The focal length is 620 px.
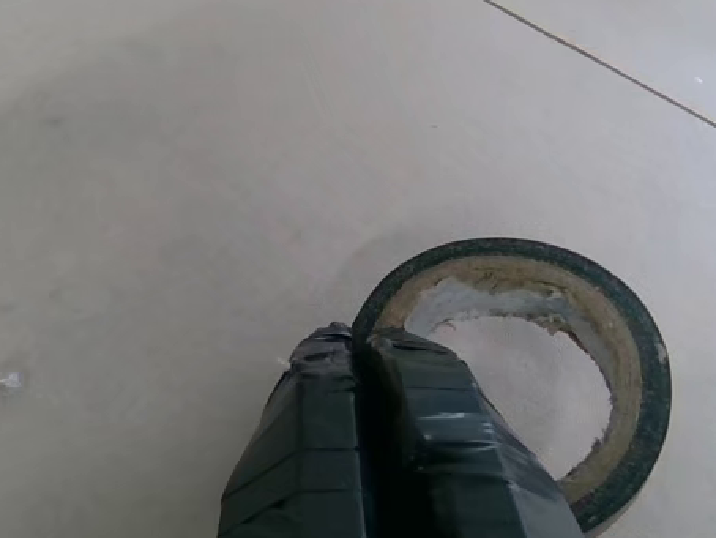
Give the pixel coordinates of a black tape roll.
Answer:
[540, 351]

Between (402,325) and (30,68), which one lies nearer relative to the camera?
(402,325)

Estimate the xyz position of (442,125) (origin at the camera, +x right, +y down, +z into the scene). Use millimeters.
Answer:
(21, -36, 164)

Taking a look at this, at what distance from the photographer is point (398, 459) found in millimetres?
66

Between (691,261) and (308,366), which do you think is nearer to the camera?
(308,366)

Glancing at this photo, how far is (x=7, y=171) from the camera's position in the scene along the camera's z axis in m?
0.13

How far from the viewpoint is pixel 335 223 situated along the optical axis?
138mm

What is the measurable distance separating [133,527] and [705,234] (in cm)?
14.1

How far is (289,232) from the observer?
13.6cm

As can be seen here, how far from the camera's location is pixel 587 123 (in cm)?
17.5

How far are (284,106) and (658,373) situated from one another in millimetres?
105

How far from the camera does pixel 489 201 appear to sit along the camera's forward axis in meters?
0.15

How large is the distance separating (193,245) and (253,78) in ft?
0.18

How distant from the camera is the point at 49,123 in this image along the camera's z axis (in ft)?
0.47

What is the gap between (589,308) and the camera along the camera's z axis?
109 millimetres

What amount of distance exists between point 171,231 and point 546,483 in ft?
0.31

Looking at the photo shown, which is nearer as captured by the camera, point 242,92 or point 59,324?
point 59,324

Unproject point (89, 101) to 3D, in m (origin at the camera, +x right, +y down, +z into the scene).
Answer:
(-0.066, -0.041, 0.149)
